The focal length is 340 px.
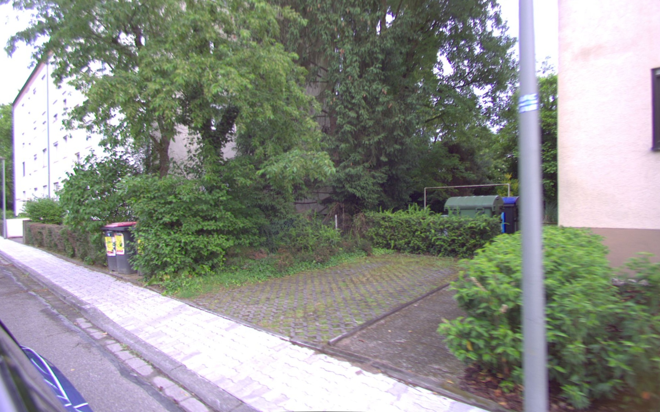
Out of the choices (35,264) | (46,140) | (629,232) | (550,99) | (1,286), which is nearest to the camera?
(550,99)

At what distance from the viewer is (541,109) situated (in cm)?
196

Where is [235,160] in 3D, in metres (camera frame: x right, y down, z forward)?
(-1.75, -0.85, 6.78)

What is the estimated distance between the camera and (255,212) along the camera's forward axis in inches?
305

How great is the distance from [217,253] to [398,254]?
4.78 metres

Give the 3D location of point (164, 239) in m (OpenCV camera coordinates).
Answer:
(-2.86, 0.60, 6.09)

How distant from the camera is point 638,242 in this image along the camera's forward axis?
17.7 ft

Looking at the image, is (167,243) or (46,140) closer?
(167,243)

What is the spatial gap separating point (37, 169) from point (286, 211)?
1185 inches

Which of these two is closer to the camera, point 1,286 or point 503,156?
point 1,286

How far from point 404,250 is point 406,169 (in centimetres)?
279

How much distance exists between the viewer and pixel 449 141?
1815cm

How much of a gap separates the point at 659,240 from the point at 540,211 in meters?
5.14

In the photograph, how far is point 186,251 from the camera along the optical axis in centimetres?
636

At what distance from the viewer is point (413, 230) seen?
9007mm

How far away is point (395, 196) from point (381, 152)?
2.73 meters

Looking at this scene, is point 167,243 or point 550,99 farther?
point 167,243

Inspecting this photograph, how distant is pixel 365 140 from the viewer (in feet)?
32.7

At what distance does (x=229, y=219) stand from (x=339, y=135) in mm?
4788

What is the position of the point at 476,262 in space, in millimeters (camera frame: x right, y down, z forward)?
(3365, 1245, 7624)

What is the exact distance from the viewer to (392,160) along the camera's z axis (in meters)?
11.2

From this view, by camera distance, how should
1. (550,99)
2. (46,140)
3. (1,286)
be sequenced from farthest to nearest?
(46,140) → (1,286) → (550,99)

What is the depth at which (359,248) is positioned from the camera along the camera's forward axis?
903cm
